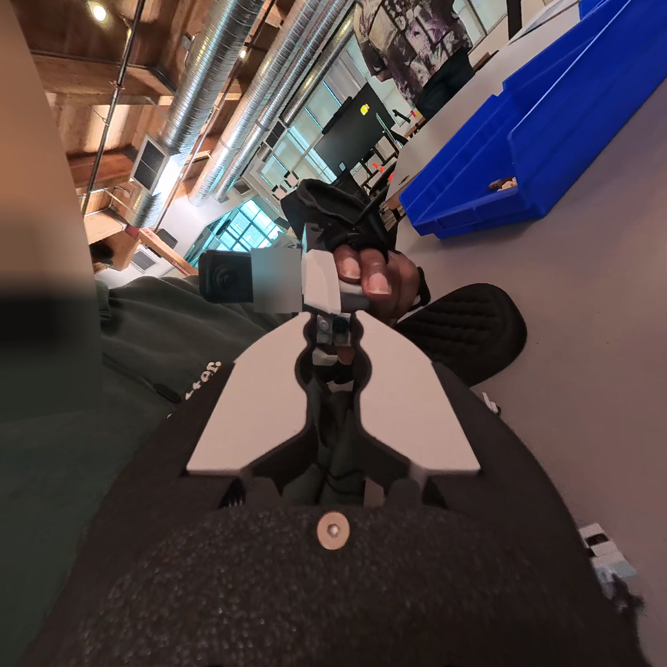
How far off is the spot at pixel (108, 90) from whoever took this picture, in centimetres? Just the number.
273.7
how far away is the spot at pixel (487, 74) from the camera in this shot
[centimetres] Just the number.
105.2
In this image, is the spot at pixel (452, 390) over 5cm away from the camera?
yes
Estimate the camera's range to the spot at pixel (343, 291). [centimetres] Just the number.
16.2
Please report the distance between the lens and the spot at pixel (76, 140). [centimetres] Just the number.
320.9
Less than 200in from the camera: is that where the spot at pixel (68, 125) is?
yes
